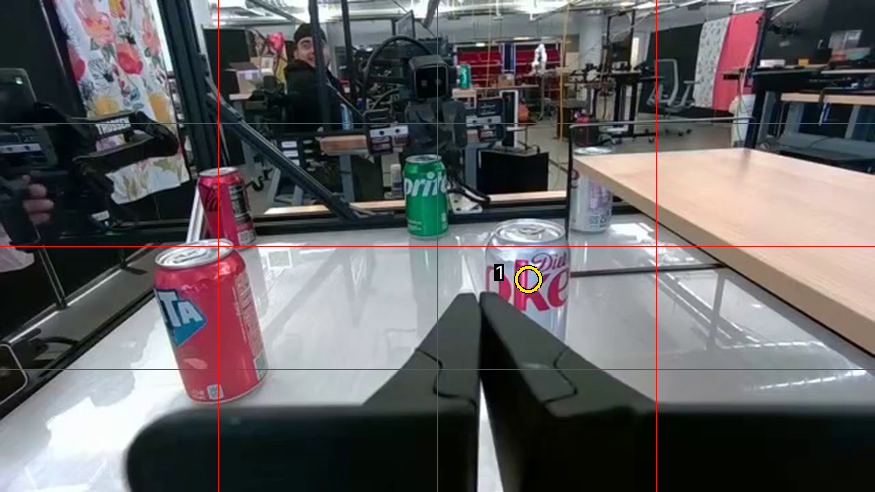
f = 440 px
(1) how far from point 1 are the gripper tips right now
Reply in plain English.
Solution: My estimate: 225 millimetres.
